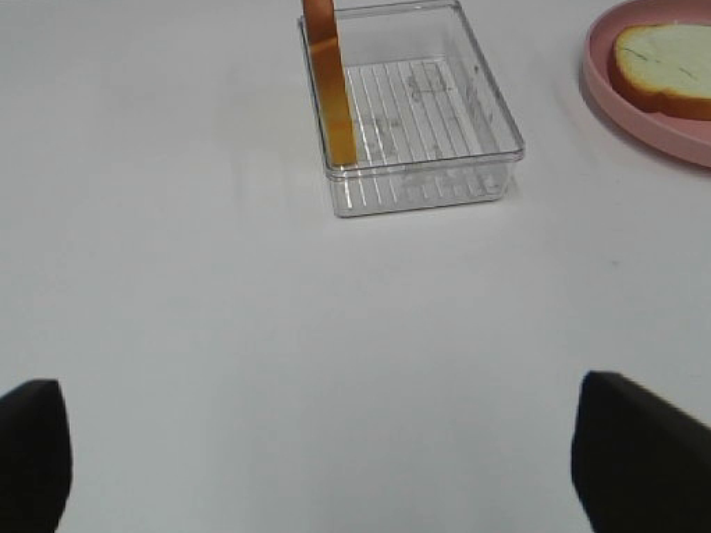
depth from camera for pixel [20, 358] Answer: The depth at pixel [20, 358] is 40.9 centimetres.
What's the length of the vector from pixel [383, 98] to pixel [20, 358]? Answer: distance from pixel [383, 98] to pixel [20, 358] is roughly 33.8 centimetres
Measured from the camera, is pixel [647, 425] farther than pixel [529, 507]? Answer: No.
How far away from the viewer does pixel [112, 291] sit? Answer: The distance between the lens and pixel [112, 291] is 44.0 centimetres.
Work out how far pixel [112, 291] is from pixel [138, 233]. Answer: Measured in 3D, the distance from pixel [112, 291] to pixel [138, 233] is 5.1 centimetres.
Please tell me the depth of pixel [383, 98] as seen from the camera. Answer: Looking through the camera, pixel [383, 98] is about 56.8 centimetres away.
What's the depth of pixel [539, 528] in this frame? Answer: Pixel [539, 528] has a depth from the camera of 35.4 centimetres.
